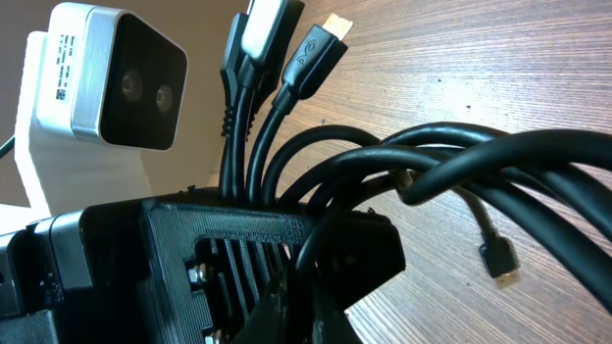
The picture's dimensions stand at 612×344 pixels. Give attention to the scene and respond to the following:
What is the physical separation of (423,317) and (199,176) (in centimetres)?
72.8

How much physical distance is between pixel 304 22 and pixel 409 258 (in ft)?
1.598

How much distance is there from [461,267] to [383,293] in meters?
0.088

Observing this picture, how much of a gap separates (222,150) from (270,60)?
817 mm

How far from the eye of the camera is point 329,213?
0.324 ft

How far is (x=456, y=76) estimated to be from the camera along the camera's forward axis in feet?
1.007

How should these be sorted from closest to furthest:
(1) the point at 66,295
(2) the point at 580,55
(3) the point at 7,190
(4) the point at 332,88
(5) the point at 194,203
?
(1) the point at 66,295 → (5) the point at 194,203 → (2) the point at 580,55 → (4) the point at 332,88 → (3) the point at 7,190

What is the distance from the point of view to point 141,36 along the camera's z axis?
4.08 inches

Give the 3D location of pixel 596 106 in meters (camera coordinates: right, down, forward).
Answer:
(0.194, -0.044, 0.214)

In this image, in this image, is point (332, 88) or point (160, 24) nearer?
point (332, 88)

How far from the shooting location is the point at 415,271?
0.297 metres

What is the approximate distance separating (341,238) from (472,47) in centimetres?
28.4

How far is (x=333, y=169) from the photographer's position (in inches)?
3.80

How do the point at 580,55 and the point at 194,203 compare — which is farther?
the point at 580,55

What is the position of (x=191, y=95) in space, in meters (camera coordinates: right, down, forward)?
(-0.294, -0.197, 0.811)

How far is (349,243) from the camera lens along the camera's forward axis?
9.9 centimetres

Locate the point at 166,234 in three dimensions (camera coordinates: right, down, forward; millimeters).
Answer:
(-41, 19, 93)

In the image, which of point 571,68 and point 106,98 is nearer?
point 106,98

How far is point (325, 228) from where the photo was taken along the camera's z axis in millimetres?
96

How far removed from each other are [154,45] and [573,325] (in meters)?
0.275

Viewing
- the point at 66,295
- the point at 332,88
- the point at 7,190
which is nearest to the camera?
the point at 66,295

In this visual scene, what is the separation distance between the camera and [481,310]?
24.4 cm

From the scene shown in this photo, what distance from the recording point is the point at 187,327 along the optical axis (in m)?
0.094
